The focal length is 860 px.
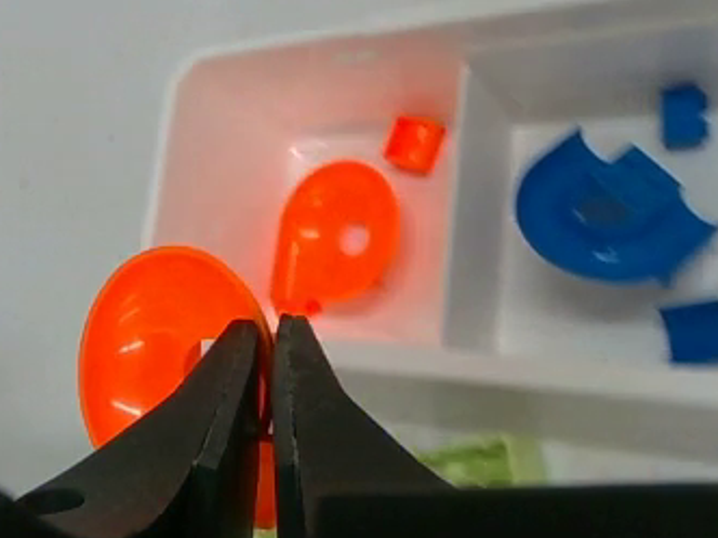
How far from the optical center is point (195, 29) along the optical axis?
0.364m

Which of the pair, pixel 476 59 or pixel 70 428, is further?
pixel 70 428

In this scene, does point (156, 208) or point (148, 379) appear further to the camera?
point (156, 208)

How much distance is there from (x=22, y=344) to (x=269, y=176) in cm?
15.8

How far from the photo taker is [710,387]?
175mm

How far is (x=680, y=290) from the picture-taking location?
23.7 centimetres

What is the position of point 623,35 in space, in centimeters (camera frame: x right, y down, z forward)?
(6.6, -5.9, 21.7)

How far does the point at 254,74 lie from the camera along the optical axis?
0.904 ft

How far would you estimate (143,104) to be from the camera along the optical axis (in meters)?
0.373

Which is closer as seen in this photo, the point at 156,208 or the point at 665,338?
the point at 665,338

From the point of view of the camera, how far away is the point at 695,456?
232 mm

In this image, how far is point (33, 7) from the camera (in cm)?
43.5

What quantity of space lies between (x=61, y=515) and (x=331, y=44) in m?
0.201

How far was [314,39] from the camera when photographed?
0.814ft

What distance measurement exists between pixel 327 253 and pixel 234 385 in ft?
0.604

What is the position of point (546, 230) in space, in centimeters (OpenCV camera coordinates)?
(4.8, -1.0, 22.5)

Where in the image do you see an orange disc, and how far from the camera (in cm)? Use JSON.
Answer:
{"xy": [145, 351], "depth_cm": 15.5}

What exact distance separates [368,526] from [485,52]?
0.217 metres

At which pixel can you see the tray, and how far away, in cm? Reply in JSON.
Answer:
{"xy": [621, 394], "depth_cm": 18.3}
